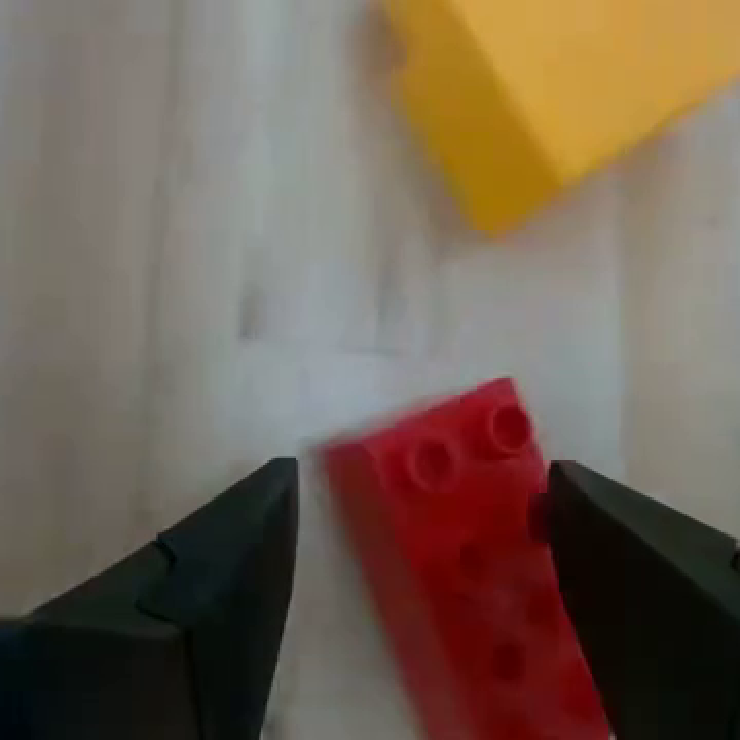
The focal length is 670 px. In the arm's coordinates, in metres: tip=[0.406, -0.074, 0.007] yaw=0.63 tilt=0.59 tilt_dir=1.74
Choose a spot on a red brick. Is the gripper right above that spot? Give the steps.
Red brick: at (469, 553)
Where the gripper would land: (425, 485)
Error right in the image ≈ 0.007 m
Error up in the image ≈ -0.011 m
Image right, in the arm's axes = (cos(yaw), sin(yaw)) = (cos(0.63), sin(0.63)) = (0.808, 0.589)
Image up, in the arm's axes = (-sin(yaw), cos(yaw)) = (-0.589, 0.808)
Move = error right × image right + error up × image up = 0.007 × (0.808, 0.589) + (-0.011) × (-0.589, 0.808) = (0.012, -0.005) m
Target = tip + move = (0.406, -0.074) + (0.012, -0.005) = (0.418, -0.079) m
Length of the move = √(0.012² + (-0.005)²) = 0.013 m
Lined up (within 0.02 m)? 0.013 < 0.02, so yes
